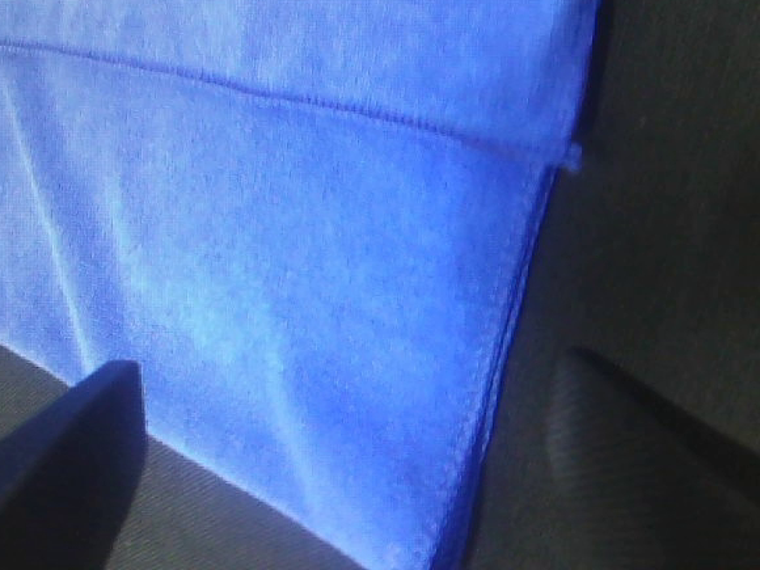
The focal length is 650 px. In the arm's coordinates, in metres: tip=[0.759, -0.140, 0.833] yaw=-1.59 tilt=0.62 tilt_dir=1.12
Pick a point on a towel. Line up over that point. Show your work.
Towel: at (262, 203)
Going straight down, the gripper lands at: (481, 319)
Error right in the picture ≈ -0.075 m
Error up in the picture ≈ 0.029 m
Picture right, in the arm's axes = (cos(yaw), sin(yaw)) = (cos(-1.59), sin(-1.59)) = (-0.019, -1.000)
Picture up, in the arm's axes = (-sin(yaw), cos(yaw)) = (1.000, -0.019)
Move = error right · picture right + error up · picture up = -0.075 · (-0.019, -1.000) + 0.029 · (1.000, -0.019) = (0.030, 0.074) m
Target = tip + move = (0.759, -0.140) + (0.030, 0.074) = (0.789, -0.066) m
Length of the move = √(0.030² + 0.074²) = 0.080 m
Lined up before the move (within 0.02 m)? 0.080 ≥ 0.02, so no
